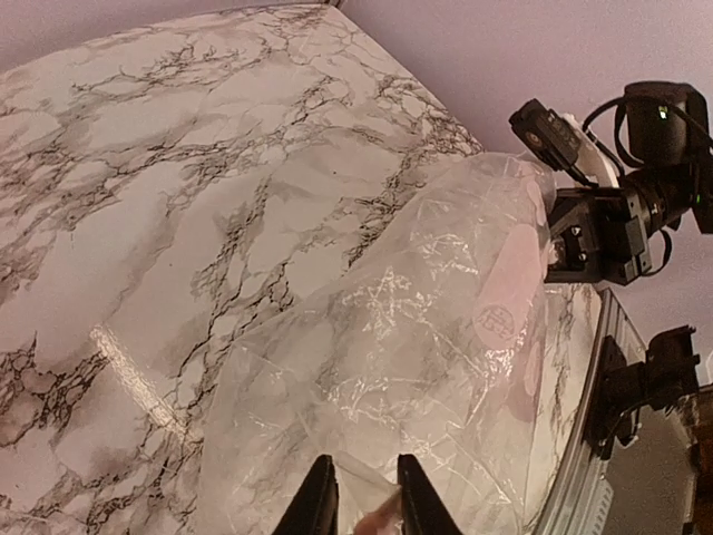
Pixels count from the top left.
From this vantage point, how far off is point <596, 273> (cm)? I'd estimate 24.9 cm.
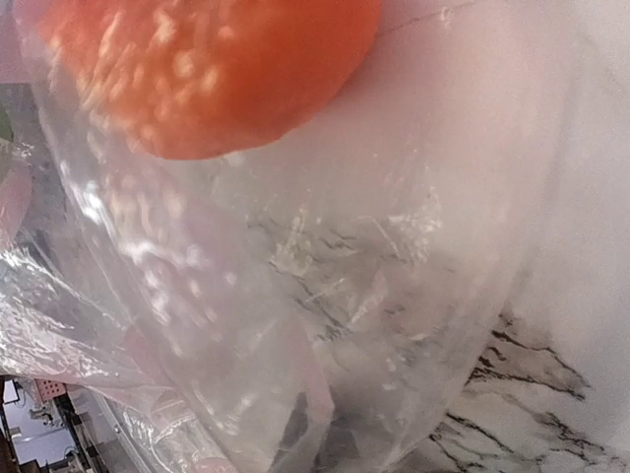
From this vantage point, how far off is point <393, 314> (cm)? I'd estimate 7.9 cm.
